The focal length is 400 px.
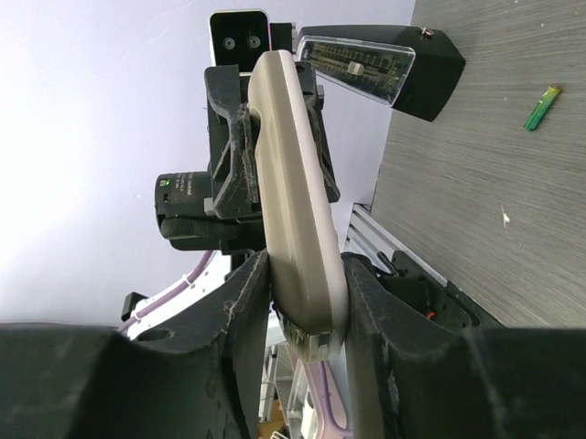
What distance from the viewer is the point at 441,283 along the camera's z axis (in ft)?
1.59

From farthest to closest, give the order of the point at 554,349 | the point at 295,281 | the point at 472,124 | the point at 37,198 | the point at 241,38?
1. the point at 37,198
2. the point at 472,124
3. the point at 241,38
4. the point at 295,281
5. the point at 554,349

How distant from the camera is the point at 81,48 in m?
0.62

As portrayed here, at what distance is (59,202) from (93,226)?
0.214 ft

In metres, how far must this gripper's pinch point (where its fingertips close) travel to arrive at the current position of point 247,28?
0.20

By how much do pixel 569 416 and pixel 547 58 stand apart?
42.6 centimetres

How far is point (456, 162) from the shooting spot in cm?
47.8

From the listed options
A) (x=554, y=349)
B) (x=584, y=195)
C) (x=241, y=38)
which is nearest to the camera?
(x=554, y=349)

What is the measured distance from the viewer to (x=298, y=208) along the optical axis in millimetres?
122

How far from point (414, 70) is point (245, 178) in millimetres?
373

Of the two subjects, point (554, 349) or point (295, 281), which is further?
point (295, 281)

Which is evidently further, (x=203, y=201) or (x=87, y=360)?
(x=203, y=201)

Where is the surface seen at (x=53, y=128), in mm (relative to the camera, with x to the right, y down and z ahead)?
(-382, -146, 650)

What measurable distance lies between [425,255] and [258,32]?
36.9cm

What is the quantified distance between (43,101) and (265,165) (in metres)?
0.63

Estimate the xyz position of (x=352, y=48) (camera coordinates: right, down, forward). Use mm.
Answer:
(74, -209, 478)

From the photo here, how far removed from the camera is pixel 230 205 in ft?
0.73

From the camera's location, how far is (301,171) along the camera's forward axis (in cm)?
13.0

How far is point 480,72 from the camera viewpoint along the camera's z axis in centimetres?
44.9

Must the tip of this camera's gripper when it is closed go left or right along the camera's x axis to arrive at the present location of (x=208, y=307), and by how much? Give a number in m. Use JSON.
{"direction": "left", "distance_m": 0.025}

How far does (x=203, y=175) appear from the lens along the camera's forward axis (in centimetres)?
33.3

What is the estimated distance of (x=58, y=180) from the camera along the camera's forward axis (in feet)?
2.23

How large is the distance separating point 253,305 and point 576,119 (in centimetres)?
35.2

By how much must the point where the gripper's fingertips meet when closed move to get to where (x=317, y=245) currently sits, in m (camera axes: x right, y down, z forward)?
(0.002, -0.010, -0.035)

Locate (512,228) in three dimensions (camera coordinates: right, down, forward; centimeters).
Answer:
(21.8, 0.9, 38.0)

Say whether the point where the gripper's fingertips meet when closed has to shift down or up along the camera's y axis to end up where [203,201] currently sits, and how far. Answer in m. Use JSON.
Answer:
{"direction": "up", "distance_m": 0.031}

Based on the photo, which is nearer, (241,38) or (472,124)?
(241,38)
